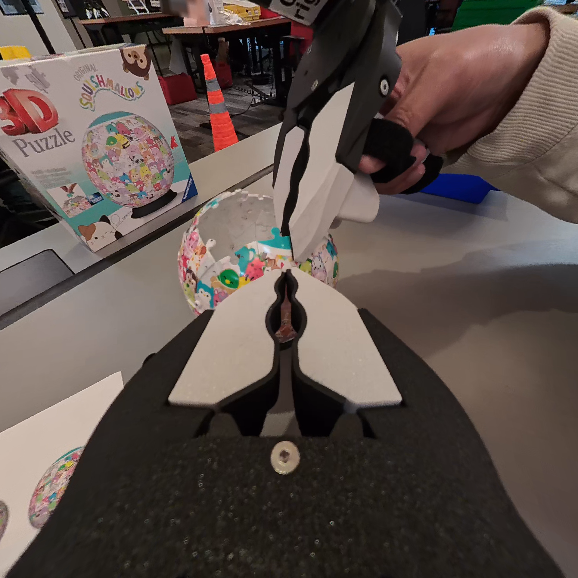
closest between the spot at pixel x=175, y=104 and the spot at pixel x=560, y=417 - the spot at pixel x=560, y=417
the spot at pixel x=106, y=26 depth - 110.9 inches
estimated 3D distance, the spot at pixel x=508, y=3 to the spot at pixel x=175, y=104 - 148.9 inches
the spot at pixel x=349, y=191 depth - 5.6 inches
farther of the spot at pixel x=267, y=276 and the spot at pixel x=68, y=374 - the spot at pixel x=68, y=374
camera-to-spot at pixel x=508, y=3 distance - 39.8 inches
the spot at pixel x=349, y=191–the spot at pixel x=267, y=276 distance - 2.9 inches
